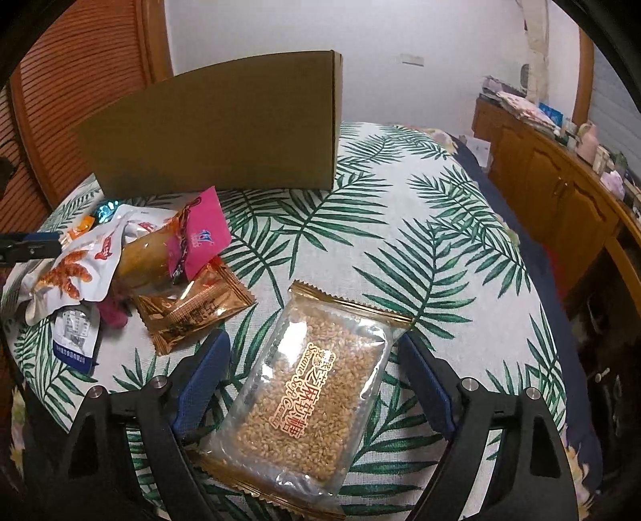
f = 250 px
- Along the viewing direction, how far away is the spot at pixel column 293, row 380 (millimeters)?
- 90 millimetres.
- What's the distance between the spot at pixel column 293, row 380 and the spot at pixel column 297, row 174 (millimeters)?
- 168 millimetres.
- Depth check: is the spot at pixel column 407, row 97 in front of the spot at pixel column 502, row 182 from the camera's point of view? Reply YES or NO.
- NO.
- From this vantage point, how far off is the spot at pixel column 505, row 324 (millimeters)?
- 119 millimetres.
